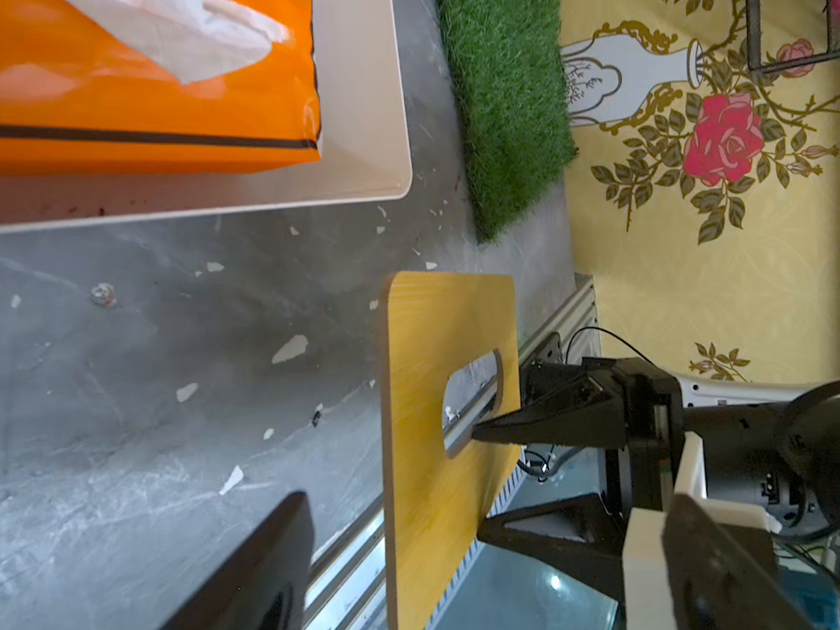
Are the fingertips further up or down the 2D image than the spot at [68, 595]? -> up
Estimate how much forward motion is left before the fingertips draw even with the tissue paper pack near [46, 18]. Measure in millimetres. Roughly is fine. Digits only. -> 74
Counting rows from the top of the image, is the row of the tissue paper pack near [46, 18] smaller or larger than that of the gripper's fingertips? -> smaller
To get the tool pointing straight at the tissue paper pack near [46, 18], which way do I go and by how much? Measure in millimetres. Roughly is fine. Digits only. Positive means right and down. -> [-114, -83]
